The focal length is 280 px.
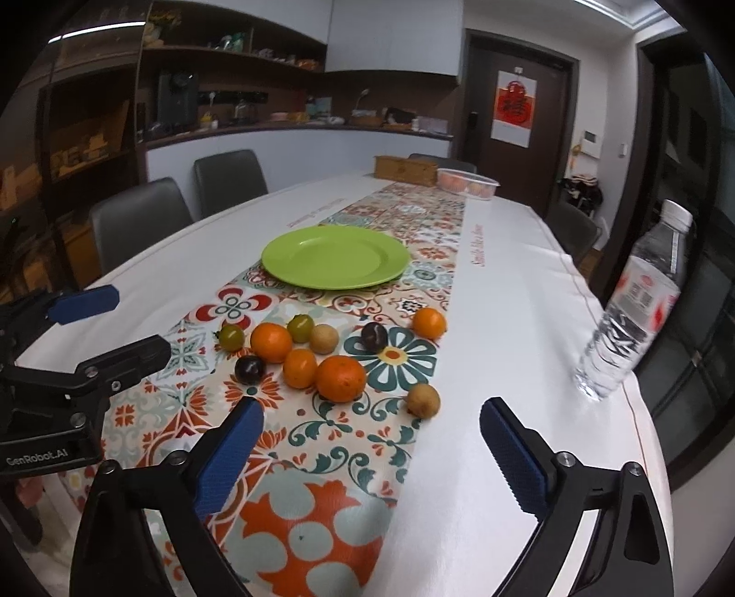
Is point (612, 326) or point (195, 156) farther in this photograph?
point (195, 156)

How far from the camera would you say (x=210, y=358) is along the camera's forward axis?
0.246 metres

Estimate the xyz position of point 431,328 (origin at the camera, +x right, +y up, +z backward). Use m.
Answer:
(0.061, -0.013, -0.284)

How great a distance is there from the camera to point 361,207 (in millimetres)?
690

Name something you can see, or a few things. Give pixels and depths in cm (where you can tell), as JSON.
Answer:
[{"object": "empty green plate", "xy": [335, 256], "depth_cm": 42.6}, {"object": "clear water bottle", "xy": [629, 308]}]

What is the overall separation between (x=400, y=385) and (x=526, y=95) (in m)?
2.619

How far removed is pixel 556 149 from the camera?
5.622 feet

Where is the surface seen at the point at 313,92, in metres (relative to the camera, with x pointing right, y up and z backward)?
(-0.523, 1.987, -1.896)

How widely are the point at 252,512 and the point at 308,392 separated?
0.113 m

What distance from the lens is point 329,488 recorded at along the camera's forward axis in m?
0.163

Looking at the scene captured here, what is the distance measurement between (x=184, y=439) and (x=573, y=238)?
891mm

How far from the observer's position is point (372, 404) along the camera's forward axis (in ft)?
0.736

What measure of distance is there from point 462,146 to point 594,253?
1.362 m

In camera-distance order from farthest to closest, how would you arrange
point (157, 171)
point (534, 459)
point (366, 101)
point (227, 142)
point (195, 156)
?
point (366, 101)
point (227, 142)
point (195, 156)
point (157, 171)
point (534, 459)

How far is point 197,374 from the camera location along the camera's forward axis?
8.93 inches

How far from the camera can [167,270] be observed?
381 mm

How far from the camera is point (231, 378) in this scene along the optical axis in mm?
229

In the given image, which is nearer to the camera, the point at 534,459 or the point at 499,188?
the point at 534,459
